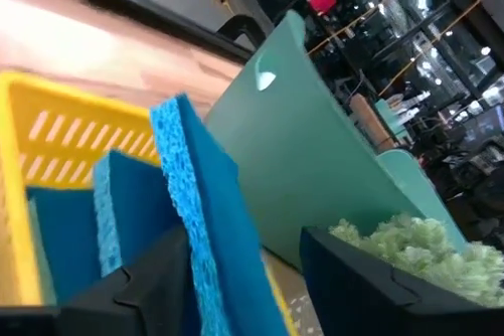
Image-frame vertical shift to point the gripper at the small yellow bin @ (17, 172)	up
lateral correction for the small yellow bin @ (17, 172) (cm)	left by 7.2
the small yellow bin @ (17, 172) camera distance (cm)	10.0
